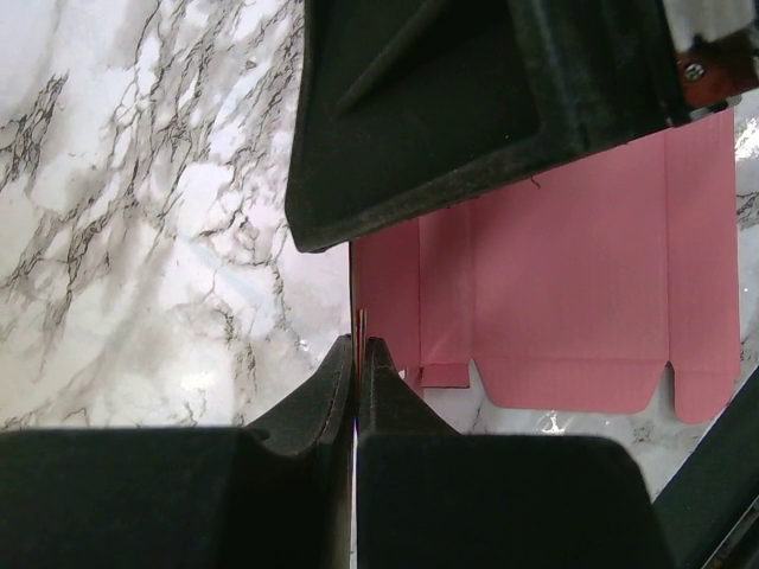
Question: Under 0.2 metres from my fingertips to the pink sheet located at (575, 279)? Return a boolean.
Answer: True

